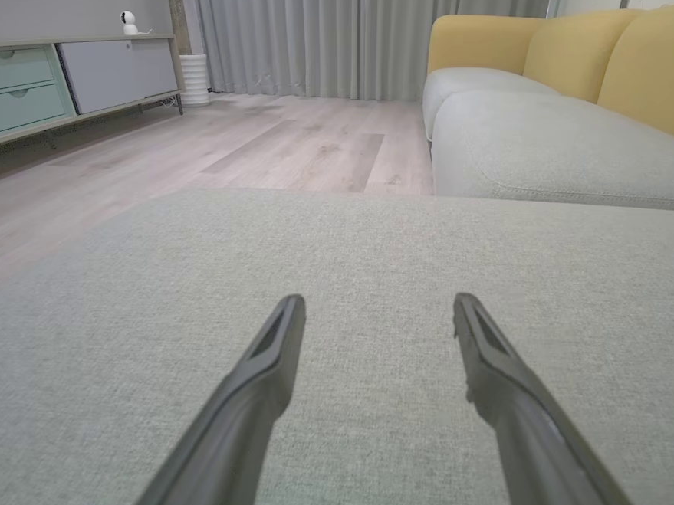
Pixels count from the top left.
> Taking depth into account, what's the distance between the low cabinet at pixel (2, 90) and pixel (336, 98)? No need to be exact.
~250 centimetres
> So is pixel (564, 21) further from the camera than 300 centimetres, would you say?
no
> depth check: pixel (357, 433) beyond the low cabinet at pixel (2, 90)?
no
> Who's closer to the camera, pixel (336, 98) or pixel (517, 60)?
pixel (517, 60)
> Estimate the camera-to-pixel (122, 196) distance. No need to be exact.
~146 centimetres
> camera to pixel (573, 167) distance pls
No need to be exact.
~59 centimetres
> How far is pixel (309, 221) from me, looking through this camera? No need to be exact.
~36 centimetres
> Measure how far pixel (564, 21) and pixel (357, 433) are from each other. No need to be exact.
~237 centimetres
